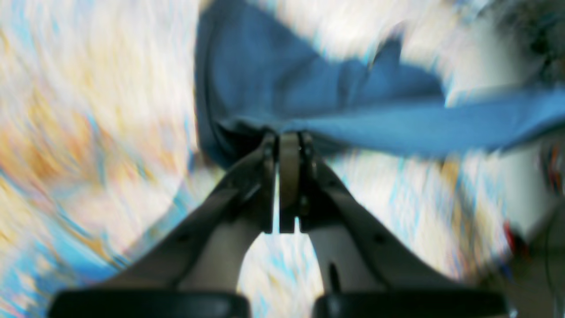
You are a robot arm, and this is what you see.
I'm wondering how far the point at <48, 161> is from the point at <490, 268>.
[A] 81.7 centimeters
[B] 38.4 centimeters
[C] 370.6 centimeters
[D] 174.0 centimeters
A
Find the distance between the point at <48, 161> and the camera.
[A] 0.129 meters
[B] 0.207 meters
B
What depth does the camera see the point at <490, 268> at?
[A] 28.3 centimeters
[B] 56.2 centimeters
B
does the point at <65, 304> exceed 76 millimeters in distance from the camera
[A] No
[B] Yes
A
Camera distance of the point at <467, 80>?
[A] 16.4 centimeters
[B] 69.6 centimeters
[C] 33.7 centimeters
B
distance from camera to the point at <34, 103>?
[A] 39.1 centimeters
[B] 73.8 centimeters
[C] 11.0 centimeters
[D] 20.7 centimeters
D
